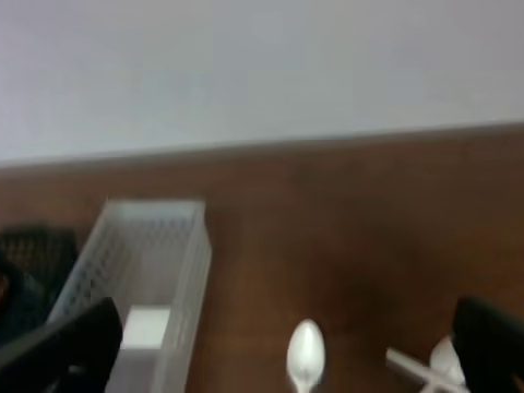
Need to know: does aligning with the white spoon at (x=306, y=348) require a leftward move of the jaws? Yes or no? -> No.
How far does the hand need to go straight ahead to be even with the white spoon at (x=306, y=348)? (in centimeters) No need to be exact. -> The white spoon at (x=306, y=348) is 20 cm ahead.
